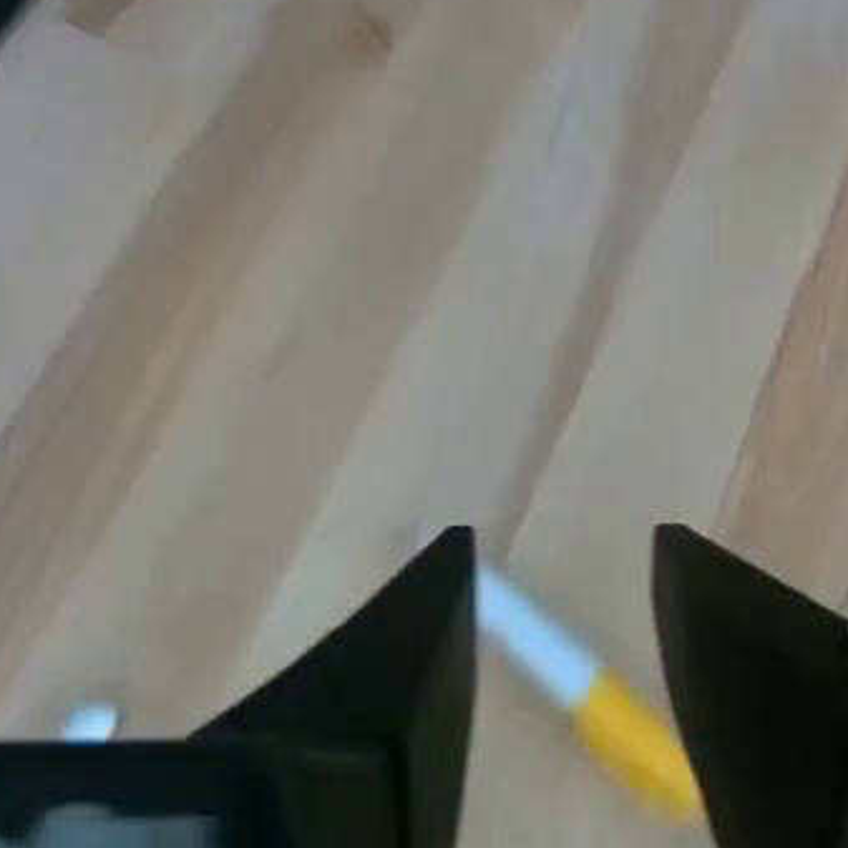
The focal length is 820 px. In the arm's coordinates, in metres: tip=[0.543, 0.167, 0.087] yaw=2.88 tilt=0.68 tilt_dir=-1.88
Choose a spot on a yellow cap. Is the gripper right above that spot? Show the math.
Yellow cap: at (590, 708)
Going straight down, the gripper lands at: (537, 628)
Error right in the picture: about 0.012 m
Error up in the picture: about -0.018 m
Picture right, in the arm's axes = (cos(yaw), sin(yaw)) = (cos(2.88), sin(2.88)) = (-0.966, 0.259)
Picture up, in the arm's axes = (-sin(yaw), cos(yaw)) = (-0.259, -0.966)
Move = error right * picture right + error up * picture up = 0.012 * (-0.966, 0.259) + (-0.018) * (-0.259, -0.966) = (-0.007, 0.020) m
Target = tip + move = (0.543, 0.167) + (-0.007, 0.020) = (0.536, 0.187) m
Length of the move = sqrt((-0.007)^2 + 0.020^2) = 0.021 m
Lined up (within 0.02 m)? 0.021 >= 0.02, so no
